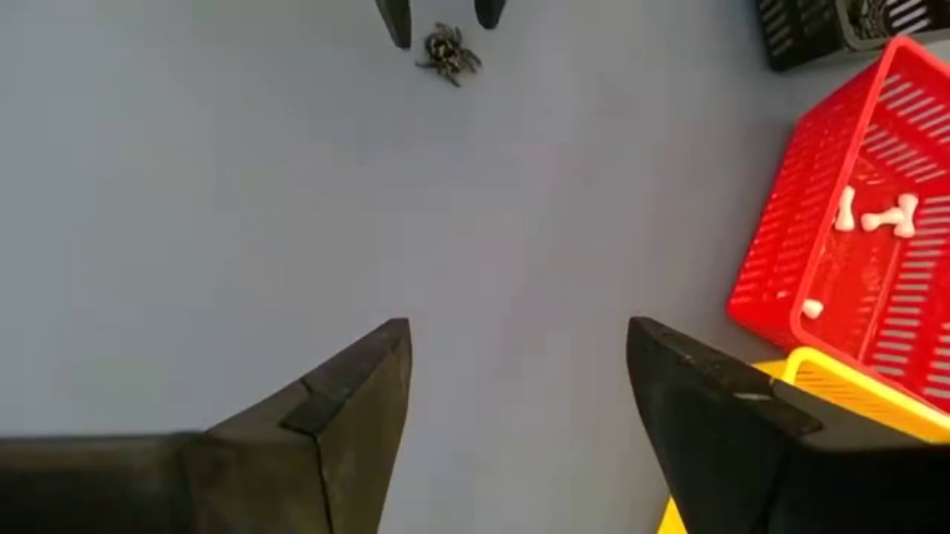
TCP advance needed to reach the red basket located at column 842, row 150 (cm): 12.2
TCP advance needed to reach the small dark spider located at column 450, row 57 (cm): 15.8
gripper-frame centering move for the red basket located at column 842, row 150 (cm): 15.3 right, 2.9 up
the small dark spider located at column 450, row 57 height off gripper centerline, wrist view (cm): 6.9 up
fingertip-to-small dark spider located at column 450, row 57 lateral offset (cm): 2.2 left
